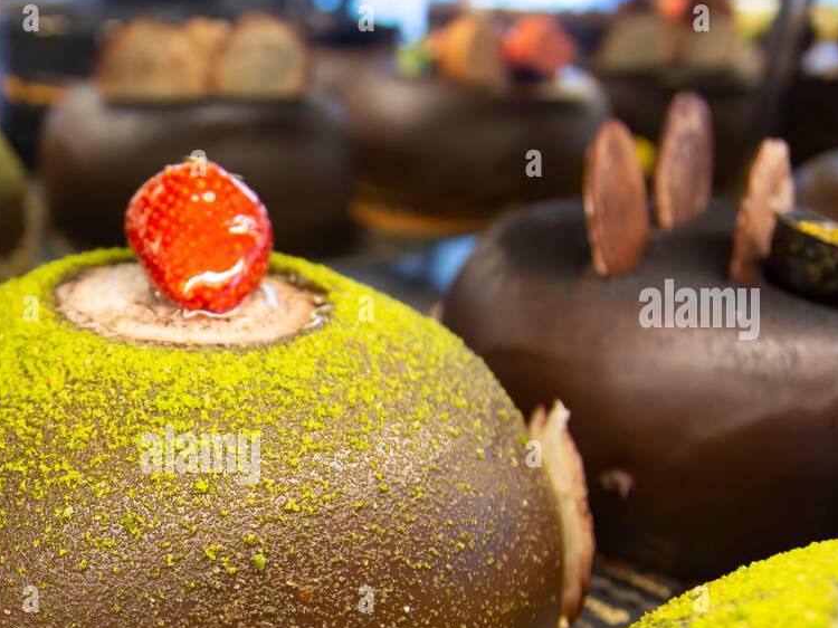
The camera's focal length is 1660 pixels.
Where along the depth axis is the spot at (775, 274), counting from the camera, in inches? Roughly is fine. Reply in plain English.
It's 20 inches away.
Checking: how far is the cake with dark ganache seen at (199, 562) from my camera right now, in inches? Roughly is fine. Reply in plain English.
14 inches or so.
Does the camera see the glossy red strawberry seen at (200, 235) at a greater distance than the spot at (753, 315)? Answer yes or no.
No
Where along the depth axis is the spot at (79, 583), counting from the camera, in inches? Roughly is fine. Reply in plain English.
About 14 inches.
Checking: how far is the spot at (405, 561) from my camera right now, in inches? Roughly is fine. Reply in plain English.
Looks like 15 inches.
